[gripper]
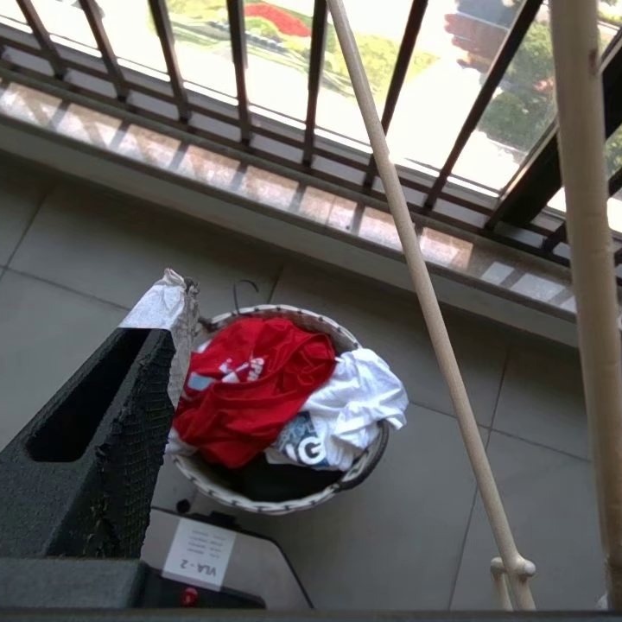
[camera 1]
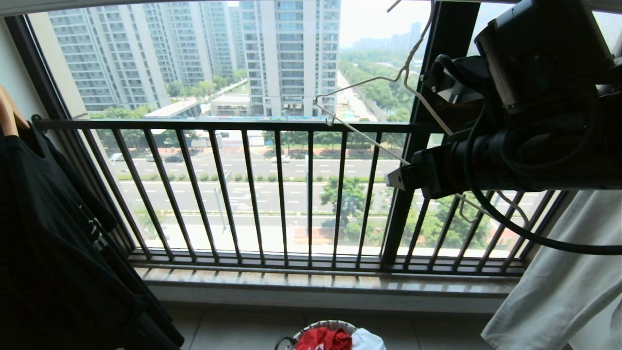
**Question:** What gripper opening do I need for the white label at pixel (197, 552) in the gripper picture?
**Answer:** 10.0 cm wide.

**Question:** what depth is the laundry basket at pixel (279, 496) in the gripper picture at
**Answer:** Around 93.2 cm.

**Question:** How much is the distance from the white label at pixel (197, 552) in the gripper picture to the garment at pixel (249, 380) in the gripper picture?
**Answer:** Estimated: 32.4 cm.

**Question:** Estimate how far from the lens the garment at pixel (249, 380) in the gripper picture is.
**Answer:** Roughly 87.8 cm from the viewpoint.

